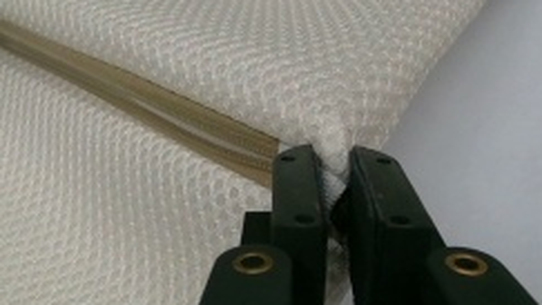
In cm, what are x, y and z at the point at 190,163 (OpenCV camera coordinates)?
(-2.0, 0.3, 12.0)

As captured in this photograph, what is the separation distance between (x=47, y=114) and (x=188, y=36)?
6.8cm

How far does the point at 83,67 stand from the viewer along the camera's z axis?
0.160 m

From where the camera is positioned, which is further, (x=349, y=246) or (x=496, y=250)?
(x=496, y=250)

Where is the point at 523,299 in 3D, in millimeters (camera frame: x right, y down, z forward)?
(33, 19, 60)

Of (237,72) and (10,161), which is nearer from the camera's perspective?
(237,72)

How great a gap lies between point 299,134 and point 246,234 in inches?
1.04

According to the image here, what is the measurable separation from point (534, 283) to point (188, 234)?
0.096 meters

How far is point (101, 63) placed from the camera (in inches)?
6.00

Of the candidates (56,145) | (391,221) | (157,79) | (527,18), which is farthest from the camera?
(527,18)

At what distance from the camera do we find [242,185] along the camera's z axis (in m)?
0.109

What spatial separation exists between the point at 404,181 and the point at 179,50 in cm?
7.0

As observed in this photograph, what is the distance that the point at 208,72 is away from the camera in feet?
0.388

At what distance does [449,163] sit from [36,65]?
0.149 metres

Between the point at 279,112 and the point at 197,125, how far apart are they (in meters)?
0.030

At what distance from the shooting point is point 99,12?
0.154 meters

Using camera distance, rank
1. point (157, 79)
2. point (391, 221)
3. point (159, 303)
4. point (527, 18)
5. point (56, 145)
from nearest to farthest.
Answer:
1. point (391, 221)
2. point (159, 303)
3. point (157, 79)
4. point (56, 145)
5. point (527, 18)

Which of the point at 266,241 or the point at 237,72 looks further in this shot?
the point at 237,72

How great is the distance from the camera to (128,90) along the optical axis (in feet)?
0.473

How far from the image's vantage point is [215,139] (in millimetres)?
121

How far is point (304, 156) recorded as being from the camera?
98 mm

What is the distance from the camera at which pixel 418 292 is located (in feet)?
0.246

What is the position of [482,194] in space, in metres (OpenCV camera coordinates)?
(0.066, 0.013, 0.148)
